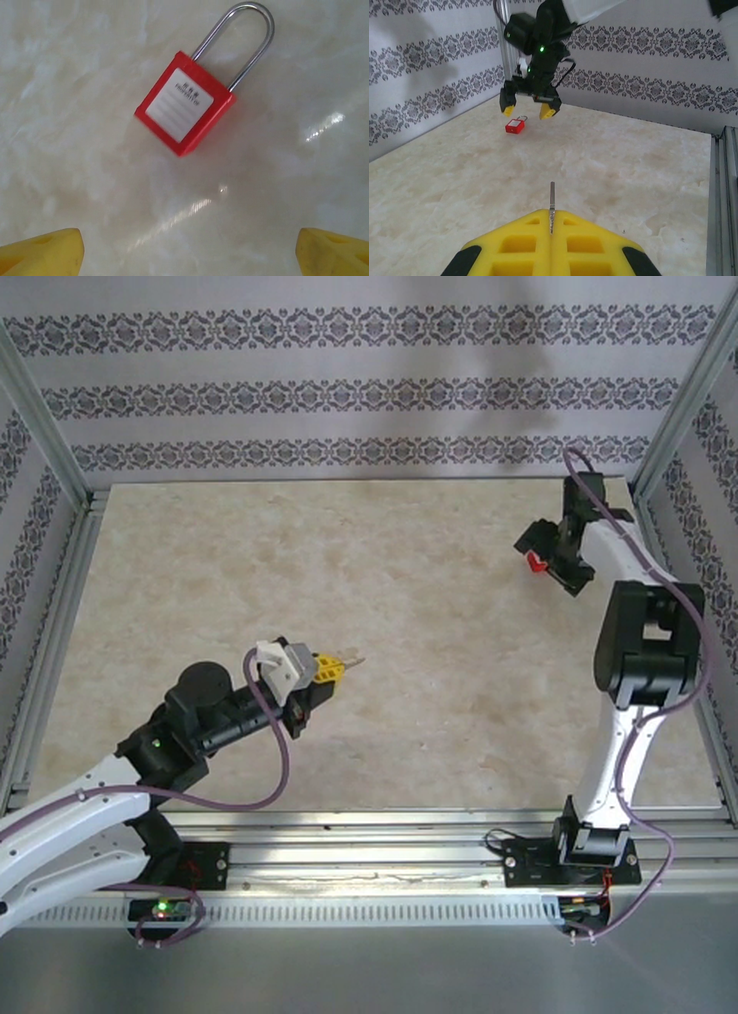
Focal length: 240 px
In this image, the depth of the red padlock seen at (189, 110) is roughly 0.129m.
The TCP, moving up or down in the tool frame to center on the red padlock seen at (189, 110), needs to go 0.035m up.
